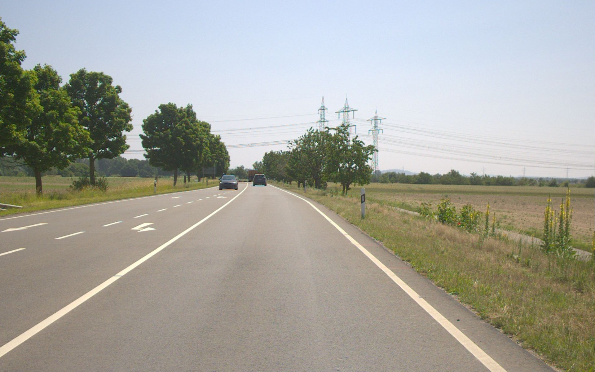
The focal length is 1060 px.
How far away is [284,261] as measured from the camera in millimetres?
18036

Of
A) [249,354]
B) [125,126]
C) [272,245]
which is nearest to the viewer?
[249,354]

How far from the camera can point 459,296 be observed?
13145 mm

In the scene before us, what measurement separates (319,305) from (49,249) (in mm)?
9795

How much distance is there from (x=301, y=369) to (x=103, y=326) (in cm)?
285

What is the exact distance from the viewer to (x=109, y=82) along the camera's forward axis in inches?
2883

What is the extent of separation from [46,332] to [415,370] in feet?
12.1

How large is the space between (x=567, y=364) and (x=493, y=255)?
11.3 meters

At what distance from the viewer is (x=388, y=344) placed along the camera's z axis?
934 centimetres

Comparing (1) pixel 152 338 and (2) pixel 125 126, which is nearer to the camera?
(1) pixel 152 338

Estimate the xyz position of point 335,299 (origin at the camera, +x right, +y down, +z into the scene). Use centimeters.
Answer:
(48, 139, 1273)

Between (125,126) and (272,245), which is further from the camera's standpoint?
(125,126)

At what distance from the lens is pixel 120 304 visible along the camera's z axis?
12.0m

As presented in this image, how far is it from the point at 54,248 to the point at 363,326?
461 inches

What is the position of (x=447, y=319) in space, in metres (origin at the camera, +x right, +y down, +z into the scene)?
(1.57, 1.41, 10.98)

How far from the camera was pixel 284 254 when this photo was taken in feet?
64.4

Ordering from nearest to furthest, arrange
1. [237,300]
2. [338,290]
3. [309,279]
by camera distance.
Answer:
[237,300] < [338,290] < [309,279]

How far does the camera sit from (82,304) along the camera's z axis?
12.1m

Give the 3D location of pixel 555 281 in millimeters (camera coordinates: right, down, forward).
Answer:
(3656, 1391, 14914)

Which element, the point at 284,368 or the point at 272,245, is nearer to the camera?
the point at 284,368

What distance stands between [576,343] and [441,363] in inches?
53.8

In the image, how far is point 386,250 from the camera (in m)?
20.7

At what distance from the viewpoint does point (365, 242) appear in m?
22.9
